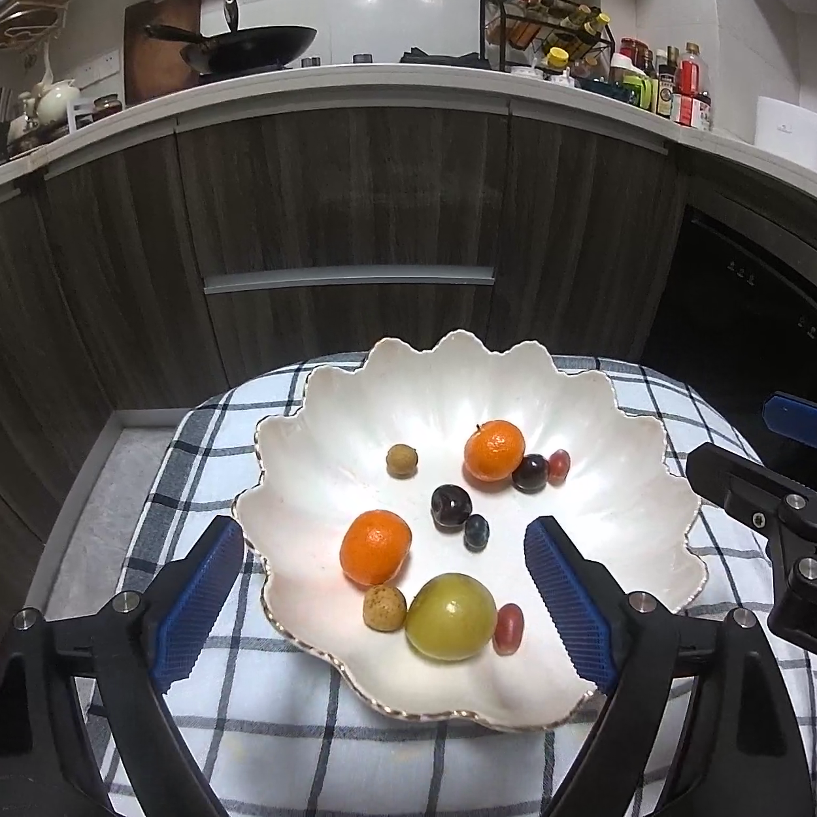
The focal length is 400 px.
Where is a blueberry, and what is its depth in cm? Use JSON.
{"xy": [451, 505], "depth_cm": 24.9}
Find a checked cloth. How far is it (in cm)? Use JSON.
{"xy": [281, 738], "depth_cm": 15.8}
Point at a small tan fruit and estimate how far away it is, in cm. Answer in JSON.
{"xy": [382, 602], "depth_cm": 19.3}
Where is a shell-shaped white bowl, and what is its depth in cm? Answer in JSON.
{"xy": [625, 511], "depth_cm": 24.3}
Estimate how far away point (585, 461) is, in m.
0.283
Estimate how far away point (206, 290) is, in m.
0.737
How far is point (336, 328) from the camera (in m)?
0.816
